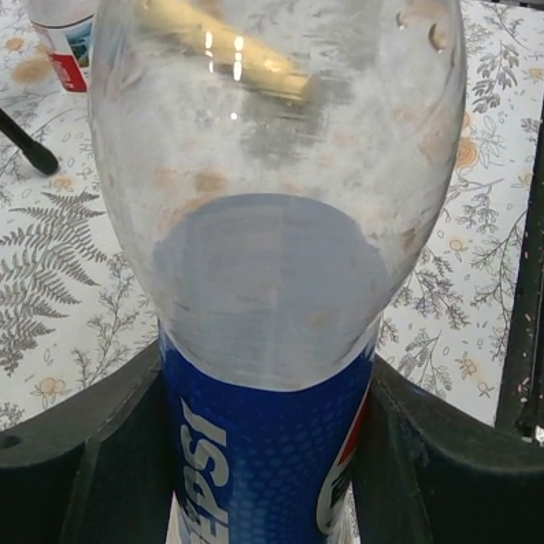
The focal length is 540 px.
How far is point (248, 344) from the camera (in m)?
0.085
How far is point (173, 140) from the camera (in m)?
0.071
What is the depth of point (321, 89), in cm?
6.9
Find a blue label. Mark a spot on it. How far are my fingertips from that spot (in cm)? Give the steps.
Where the fingertips would meet: pixel (263, 345), depth ≈ 14.9 cm
Blue label: pixel (262, 456), depth ≈ 9.8 cm
Ahead = object depth − fingertip depth = 9.8 − 14.9 = -5.1 cm
Right of the fingertips ≈ 0.0 cm
Down from the fingertips ≈ 1.4 cm
Straight-line distance = √(ahead² + right² + down²) = √((-5.1)² + 0.0² + 1.4²) = 5.3 cm
